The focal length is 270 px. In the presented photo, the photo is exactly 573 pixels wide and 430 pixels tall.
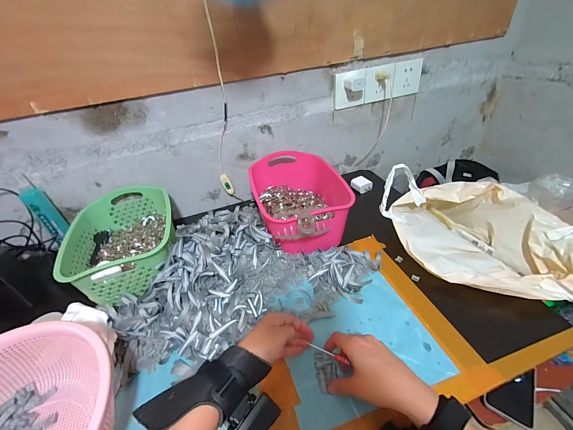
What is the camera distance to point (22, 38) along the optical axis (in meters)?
0.430

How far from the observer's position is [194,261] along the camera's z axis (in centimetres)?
51.1

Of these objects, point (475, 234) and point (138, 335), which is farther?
point (475, 234)

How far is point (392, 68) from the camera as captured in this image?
0.700 meters

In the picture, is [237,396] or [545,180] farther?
[545,180]

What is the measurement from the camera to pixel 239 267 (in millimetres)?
522

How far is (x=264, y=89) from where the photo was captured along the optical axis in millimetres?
625

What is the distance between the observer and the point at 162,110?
58.4cm

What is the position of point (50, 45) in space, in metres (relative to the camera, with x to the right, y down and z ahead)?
(-0.396, -0.285, 0.448)

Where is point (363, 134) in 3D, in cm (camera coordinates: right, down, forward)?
(22.9, -24.0, 80.0)

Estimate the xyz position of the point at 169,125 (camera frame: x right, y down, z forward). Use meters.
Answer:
(-0.267, -0.203, 0.610)

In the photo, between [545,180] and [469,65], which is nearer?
[545,180]

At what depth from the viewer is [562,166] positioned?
0.804 m

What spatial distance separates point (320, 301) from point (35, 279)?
0.603 m

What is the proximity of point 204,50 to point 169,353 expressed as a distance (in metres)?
0.561

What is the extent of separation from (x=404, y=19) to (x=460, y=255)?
0.553m

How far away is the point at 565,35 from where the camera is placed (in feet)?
2.283

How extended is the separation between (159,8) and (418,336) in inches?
27.75

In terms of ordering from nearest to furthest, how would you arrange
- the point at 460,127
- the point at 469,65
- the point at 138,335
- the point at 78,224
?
the point at 138,335
the point at 78,224
the point at 469,65
the point at 460,127

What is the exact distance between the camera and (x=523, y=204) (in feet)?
1.623

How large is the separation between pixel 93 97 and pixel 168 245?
32.6 cm

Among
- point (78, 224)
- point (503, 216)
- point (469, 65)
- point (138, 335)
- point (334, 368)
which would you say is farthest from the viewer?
point (469, 65)

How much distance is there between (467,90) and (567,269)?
634mm
